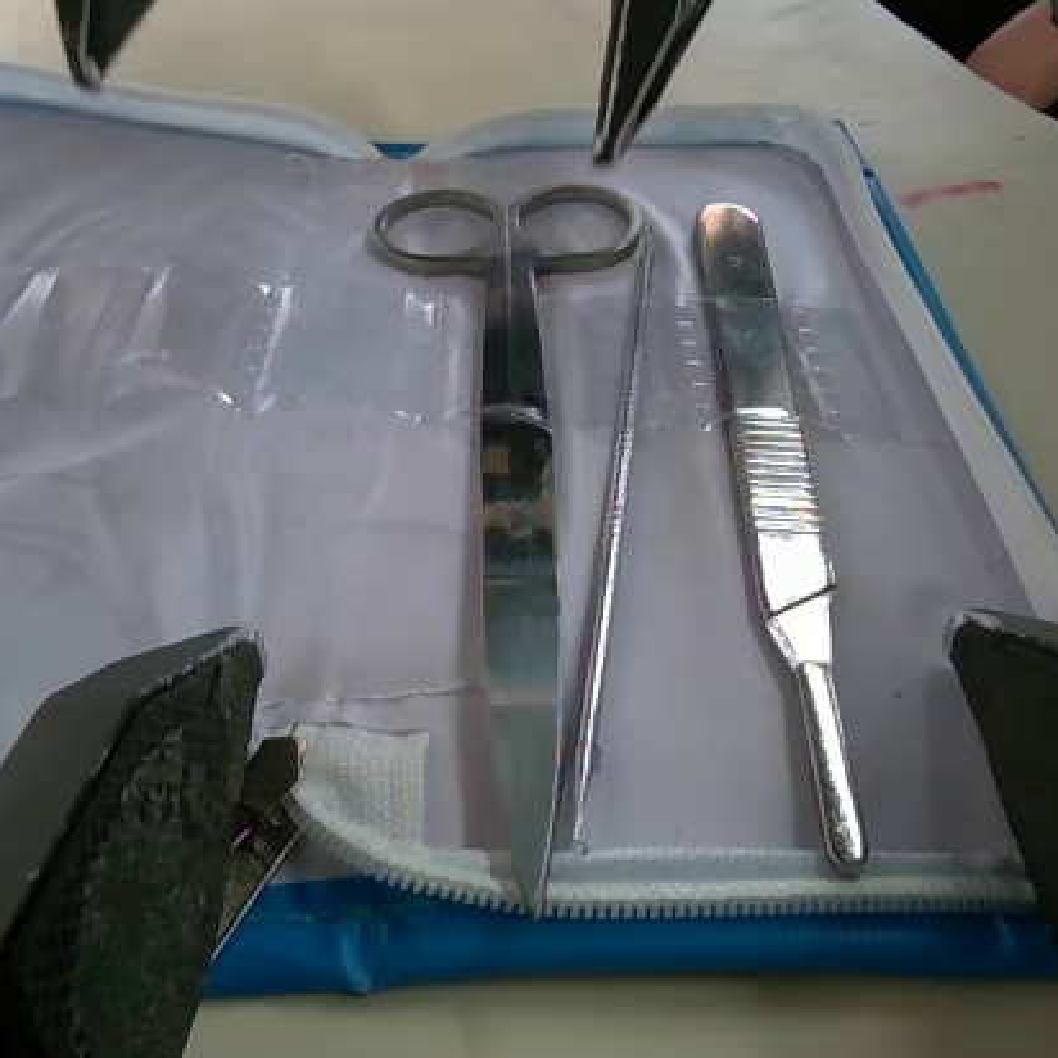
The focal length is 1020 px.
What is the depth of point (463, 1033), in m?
0.087
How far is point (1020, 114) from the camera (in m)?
0.230
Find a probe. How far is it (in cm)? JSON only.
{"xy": [602, 558], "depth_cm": 12.3}
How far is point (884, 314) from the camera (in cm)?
15.9
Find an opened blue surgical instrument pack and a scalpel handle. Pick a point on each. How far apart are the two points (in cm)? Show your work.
Opened blue surgical instrument pack: at (155, 478), depth ≈ 13.3 cm
Scalpel handle: at (769, 507), depth ≈ 12.8 cm
Gap across the image ≈ 7.9 cm
Depth gap = 13.3 − 12.8 = 0.5 cm
Distance = √(gap across the image² + depth gap²) = √(7.9² + 0.5²) = 7.9 cm
